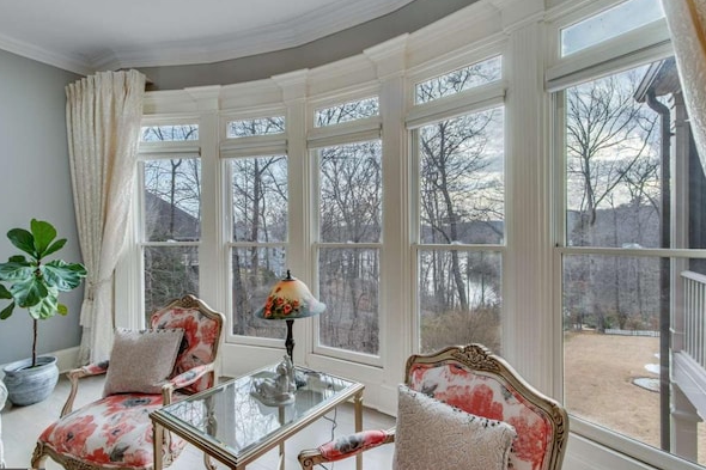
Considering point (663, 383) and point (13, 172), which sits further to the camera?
point (13, 172)

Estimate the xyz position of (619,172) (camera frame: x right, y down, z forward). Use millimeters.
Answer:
(1286, -300, 1705)

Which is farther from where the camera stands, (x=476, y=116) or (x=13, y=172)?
(x=13, y=172)

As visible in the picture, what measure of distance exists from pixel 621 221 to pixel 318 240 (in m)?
2.02

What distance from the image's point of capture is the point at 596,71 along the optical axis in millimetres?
1676

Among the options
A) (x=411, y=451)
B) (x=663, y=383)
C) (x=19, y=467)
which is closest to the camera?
(x=411, y=451)

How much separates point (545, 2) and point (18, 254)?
4415 mm

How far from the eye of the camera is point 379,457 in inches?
83.3

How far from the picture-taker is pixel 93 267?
11.2 ft

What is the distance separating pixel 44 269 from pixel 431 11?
3512mm

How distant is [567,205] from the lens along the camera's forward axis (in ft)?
6.09

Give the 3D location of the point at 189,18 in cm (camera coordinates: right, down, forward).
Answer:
(-132, -175, 285)

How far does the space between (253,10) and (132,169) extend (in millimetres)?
1809

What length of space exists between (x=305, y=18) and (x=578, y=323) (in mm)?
2835

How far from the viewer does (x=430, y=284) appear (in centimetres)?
244

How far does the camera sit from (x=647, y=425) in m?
1.60

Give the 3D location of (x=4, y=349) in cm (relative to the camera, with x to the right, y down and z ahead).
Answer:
(-305, 101, 305)

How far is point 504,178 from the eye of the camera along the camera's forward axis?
2071mm

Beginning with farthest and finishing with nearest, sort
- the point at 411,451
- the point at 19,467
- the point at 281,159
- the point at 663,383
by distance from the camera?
1. the point at 281,159
2. the point at 19,467
3. the point at 663,383
4. the point at 411,451

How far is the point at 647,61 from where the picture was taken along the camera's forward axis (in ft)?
5.05

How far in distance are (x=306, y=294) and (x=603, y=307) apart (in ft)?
4.83

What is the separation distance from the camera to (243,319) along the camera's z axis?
3.25 meters
